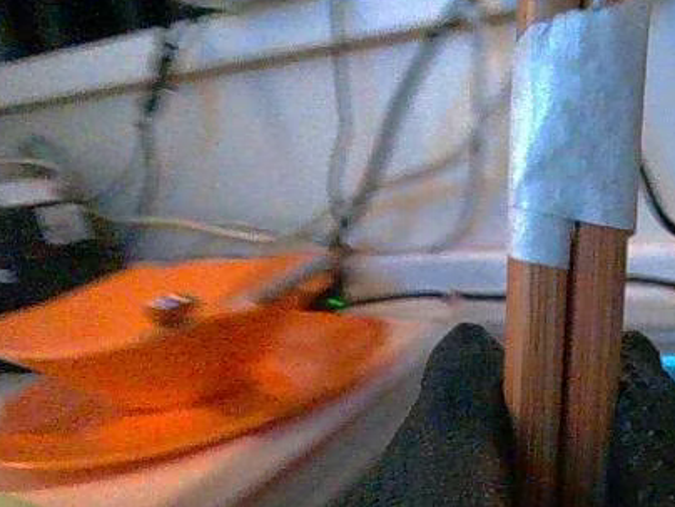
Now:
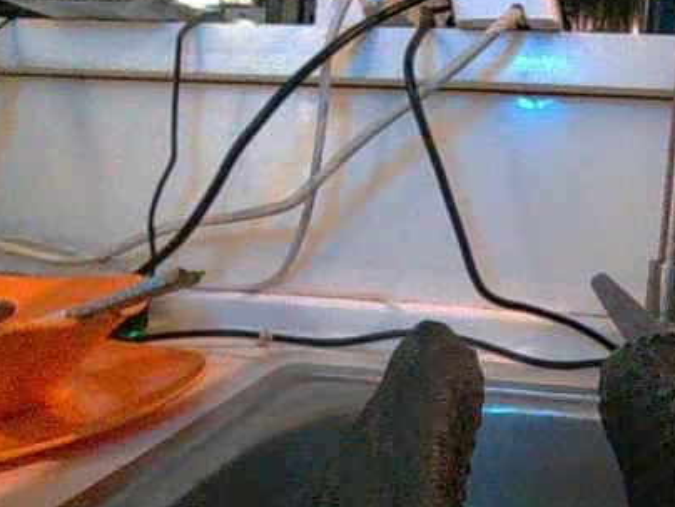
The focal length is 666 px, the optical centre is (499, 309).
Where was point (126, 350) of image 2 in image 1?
[322, 322]
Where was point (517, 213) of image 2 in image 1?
out of view
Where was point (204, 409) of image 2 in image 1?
[393, 376]
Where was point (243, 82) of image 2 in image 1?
[398, 36]
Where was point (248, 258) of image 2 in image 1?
[428, 217]
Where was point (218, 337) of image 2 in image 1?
[409, 299]
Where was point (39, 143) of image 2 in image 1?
[237, 132]
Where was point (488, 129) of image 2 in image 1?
[665, 36]
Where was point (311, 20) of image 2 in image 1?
out of view
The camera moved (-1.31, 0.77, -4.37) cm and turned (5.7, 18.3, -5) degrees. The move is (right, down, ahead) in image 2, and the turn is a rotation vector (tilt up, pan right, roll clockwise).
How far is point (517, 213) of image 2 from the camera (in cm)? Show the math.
In image 1: out of view, so can't triangulate
Depth: about 49.2 cm
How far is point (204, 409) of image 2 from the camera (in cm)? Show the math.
In image 1: (393, 376)
Lens distortion: small
With the camera's turn undone = (393, 376) rotated by (-5.7, -18.3, 5) degrees = (141, 435)
Parallax in x = 141 - 204 = -63 px
Pixels from centre = 141 - 499 = -358 px
Depth = (focal length * move right - pixels from centre * move ahead) / parallax = (666 * (-1.31) - (-358) * (-4.37)) / (-63) = (-872.46 - 1564.46) / (-63) = -2436.92 / (-63) = 38.7 cm
